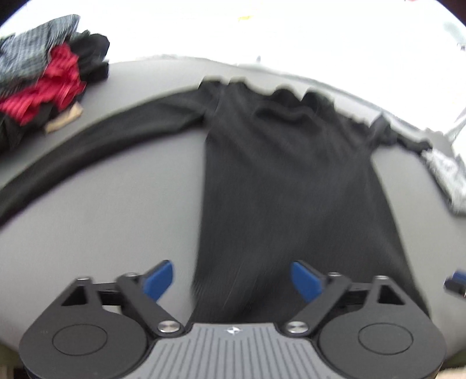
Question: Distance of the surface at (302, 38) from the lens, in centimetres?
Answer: 41.0 cm.

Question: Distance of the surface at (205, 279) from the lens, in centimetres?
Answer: 19.4 cm.

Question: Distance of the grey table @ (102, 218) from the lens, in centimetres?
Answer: 22.0 cm.

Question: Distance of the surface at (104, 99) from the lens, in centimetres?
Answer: 34.5 cm.

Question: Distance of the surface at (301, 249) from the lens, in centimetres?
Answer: 22.6 cm.

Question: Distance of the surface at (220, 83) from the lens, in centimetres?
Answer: 39.3 cm.

